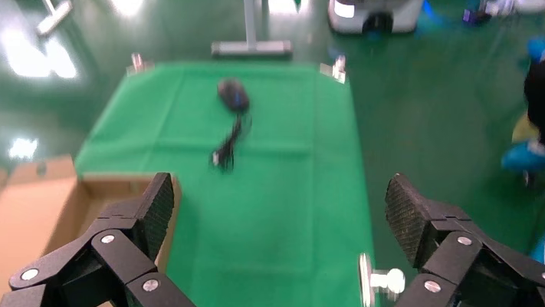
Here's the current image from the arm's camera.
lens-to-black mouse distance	76.9 cm
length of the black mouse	9.5 cm
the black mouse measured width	5.7 cm
